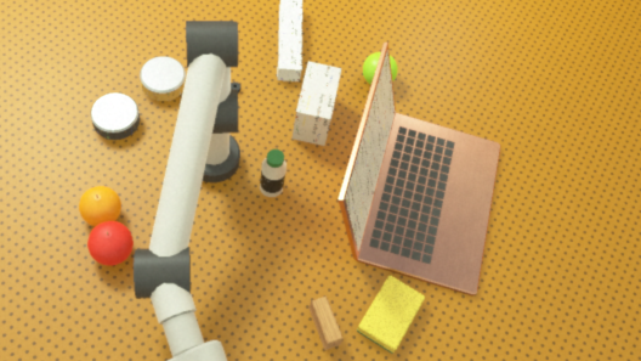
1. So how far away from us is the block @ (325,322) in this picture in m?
1.18 m
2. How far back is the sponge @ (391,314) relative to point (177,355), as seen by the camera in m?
0.17 m
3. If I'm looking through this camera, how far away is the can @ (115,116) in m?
1.32 m
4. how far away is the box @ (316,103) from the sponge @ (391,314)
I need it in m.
0.39 m
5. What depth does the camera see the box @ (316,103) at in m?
1.32 m
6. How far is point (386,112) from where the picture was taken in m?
1.34 m
